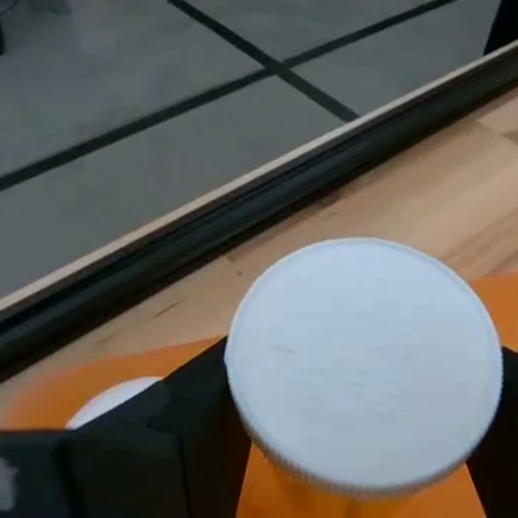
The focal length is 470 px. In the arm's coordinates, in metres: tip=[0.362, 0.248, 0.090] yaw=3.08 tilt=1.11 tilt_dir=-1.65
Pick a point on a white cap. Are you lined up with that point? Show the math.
White cap: at (363, 359)
Where the gripper would land, going straight down: (354, 344)
Error right in the picture ≈ -0.003 m
Error up in the picture ≈ -0.021 m
Picture right, in the arm's axes = (cos(yaw), sin(yaw)) = (cos(3.08), sin(3.08)) = (-0.998, 0.062)
Picture up, in the arm's axes = (-sin(yaw), cos(yaw)) = (-0.062, -0.998)
Move = error right × picture right + error up × picture up = -0.003 × (-0.998, 0.062) + (-0.021) × (-0.062, -0.998) = (0.004, 0.021) m
Goal = tip + move = (0.362, 0.248) + (0.004, 0.021) = (0.366, 0.269) m
Length of the move = √(0.004² + 0.021²) = 0.021 m
Lined up (within 0.02 m)? 0.021 ≥ 0.02, so no
